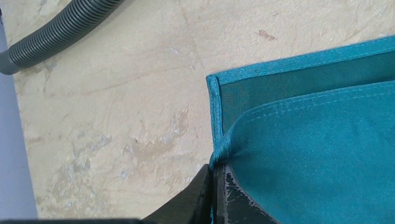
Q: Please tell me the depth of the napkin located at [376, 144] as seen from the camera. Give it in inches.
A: 6.2
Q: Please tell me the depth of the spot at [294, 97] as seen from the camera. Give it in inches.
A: 7.1
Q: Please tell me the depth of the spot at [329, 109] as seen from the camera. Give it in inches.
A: 6.7
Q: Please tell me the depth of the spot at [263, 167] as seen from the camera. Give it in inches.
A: 7.5
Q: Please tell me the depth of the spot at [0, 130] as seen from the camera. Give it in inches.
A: 13.7
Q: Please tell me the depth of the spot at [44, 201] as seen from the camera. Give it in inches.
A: 12.0
